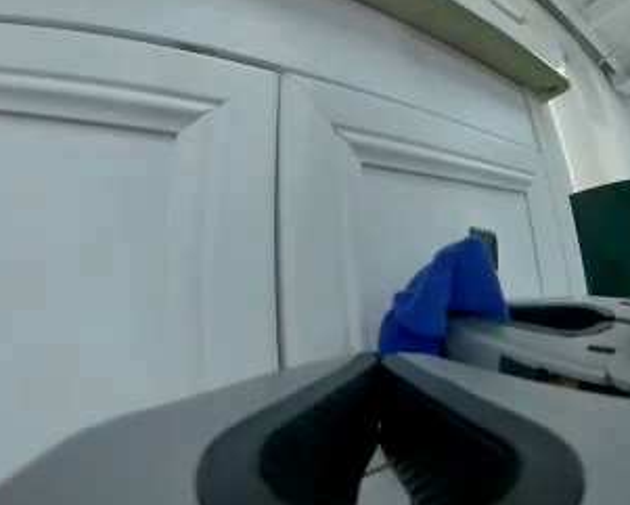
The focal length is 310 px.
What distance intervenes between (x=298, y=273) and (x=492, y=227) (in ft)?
0.568

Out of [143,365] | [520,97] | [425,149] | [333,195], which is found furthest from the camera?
[520,97]

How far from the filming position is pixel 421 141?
0.670ft

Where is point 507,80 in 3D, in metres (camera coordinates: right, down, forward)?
(0.213, -0.193, 0.279)

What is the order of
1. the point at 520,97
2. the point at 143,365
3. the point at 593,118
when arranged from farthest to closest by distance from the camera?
the point at 593,118
the point at 520,97
the point at 143,365

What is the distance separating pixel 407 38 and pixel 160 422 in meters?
0.289

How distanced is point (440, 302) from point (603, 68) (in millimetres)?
4547

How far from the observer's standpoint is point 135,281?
13.8 cm

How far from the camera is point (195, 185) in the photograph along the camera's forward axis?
14.9 centimetres

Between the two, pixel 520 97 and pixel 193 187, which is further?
pixel 520 97

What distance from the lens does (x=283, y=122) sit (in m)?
0.168

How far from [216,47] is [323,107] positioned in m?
0.072

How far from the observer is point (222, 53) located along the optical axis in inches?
6.31

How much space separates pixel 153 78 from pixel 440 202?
19.6 centimetres

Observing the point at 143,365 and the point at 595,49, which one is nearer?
the point at 143,365

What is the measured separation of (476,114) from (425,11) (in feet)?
0.340

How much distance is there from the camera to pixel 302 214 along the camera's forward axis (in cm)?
16.6

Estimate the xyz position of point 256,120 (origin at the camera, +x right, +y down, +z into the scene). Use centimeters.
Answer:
(-3.3, -7.0, 16.3)

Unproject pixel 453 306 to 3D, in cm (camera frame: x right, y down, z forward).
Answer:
(7.0, 3.0, 15.3)

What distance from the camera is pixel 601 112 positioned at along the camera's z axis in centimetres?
207.6

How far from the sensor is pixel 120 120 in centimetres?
14.0

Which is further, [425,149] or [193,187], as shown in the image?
[425,149]

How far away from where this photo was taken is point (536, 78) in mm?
281
